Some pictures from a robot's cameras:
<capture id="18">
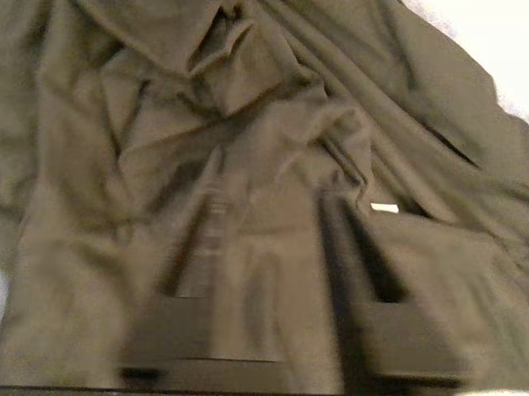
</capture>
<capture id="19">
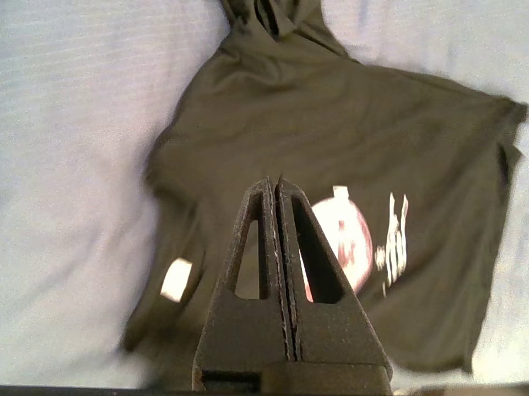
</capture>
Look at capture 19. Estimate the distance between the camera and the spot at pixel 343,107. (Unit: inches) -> Around 16.8 inches.
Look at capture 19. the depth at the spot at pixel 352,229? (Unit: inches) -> Around 17.9 inches.
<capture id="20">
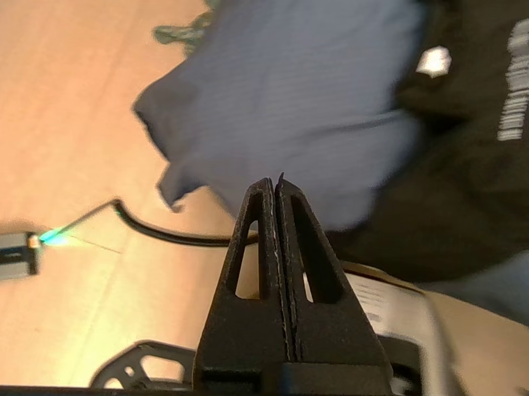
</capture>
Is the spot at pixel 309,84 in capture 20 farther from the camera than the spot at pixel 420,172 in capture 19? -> Nope.
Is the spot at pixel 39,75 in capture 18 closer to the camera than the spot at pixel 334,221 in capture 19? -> Yep.
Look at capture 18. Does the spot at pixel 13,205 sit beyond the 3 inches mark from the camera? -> Yep.
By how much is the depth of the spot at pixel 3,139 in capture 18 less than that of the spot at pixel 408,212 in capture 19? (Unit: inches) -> 14.1 inches.
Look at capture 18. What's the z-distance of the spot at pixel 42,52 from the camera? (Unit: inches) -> Around 5.5 inches.
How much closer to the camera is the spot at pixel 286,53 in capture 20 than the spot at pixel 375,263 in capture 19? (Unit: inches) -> 3.8 inches.
